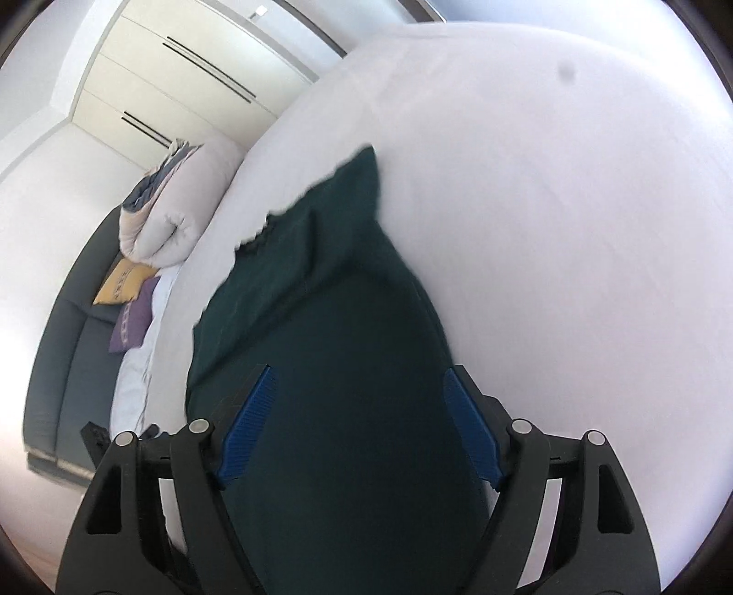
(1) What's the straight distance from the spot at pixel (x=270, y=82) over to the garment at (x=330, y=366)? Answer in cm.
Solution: 261.4cm
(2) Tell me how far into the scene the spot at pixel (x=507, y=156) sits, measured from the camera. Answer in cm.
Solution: 22.2cm
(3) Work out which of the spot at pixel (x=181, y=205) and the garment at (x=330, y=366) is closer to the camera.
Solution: The garment at (x=330, y=366)
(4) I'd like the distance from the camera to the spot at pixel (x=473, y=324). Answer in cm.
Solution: 18.8cm
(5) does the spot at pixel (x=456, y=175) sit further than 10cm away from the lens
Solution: Yes
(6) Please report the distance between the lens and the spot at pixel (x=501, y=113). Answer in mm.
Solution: 247mm
